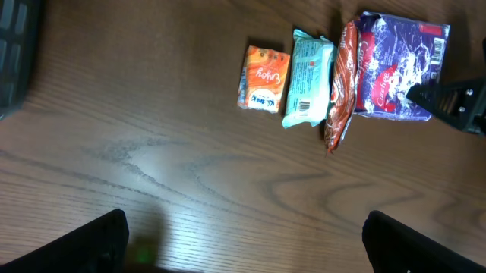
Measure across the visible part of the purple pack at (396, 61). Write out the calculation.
Actual span: about 12.7 cm
Endpoints: (389, 118), (403, 18)
Apparent span = sqrt((403 - 389)^2 + (118 - 18)^2) = 101 px
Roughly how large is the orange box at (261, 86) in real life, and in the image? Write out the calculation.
Actual span: about 7.2 cm
Endpoints: (257, 108), (269, 49)
Apparent span = sqrt((269 - 257)^2 + (108 - 49)^2) = 60 px
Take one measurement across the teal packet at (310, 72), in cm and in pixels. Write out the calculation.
Actual span: about 10.4 cm
Endpoints: (305, 121), (315, 38)
Apparent span = sqrt((315 - 305)^2 + (121 - 38)^2) = 84 px
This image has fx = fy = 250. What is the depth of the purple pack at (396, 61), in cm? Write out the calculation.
Distance = focal length * actual span / apparent span = 250 * 12.7 / 101 = 31.4 cm
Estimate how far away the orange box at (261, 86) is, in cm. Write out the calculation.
Distance = focal length * actual span / apparent span = 250 * 7.2 / 60 = 30.0 cm
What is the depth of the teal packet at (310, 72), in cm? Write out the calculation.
Distance = focal length * actual span / apparent span = 250 * 10.4 / 84 = 31.0 cm
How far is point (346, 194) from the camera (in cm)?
39.2
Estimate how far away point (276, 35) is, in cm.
32.7
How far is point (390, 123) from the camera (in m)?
0.39
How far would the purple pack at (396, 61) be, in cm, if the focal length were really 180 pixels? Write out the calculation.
Distance = focal length * actual span / apparent span = 180 * 12.7 / 101 = 22.6 cm
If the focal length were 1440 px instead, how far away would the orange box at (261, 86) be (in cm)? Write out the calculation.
Distance = focal length * actual span / apparent span = 1440 * 7.2 / 60 = 172.8 cm
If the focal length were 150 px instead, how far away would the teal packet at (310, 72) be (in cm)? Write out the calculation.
Distance = focal length * actual span / apparent span = 150 * 10.4 / 84 = 18.6 cm
